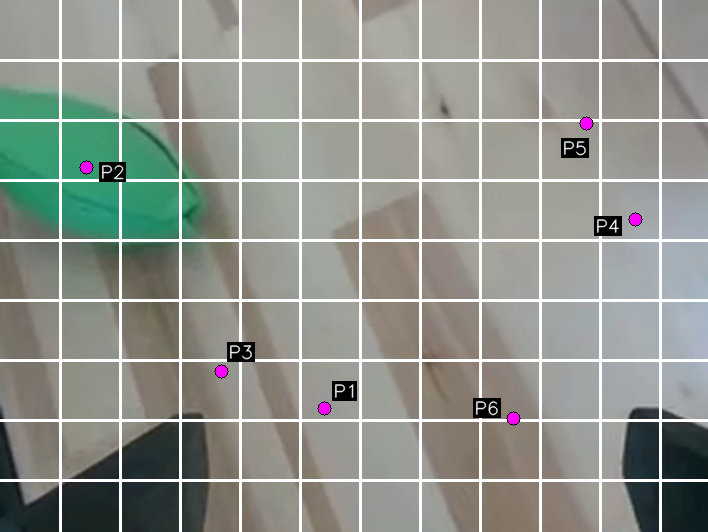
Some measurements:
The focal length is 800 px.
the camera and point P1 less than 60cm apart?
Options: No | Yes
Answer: Yes
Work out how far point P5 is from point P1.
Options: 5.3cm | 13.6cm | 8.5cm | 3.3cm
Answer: 13.6cm
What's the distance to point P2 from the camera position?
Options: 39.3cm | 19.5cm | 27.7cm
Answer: 27.7cm
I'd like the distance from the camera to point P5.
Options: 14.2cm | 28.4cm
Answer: 28.4cm
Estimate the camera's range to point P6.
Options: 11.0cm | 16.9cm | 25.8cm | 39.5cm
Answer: 25.8cm
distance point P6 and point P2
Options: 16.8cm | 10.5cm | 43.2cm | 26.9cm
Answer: 16.8cm
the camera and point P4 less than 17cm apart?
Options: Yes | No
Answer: No
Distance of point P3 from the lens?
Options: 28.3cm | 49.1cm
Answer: 28.3cm
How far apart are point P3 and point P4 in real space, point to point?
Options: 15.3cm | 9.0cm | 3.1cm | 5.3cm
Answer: 15.3cm
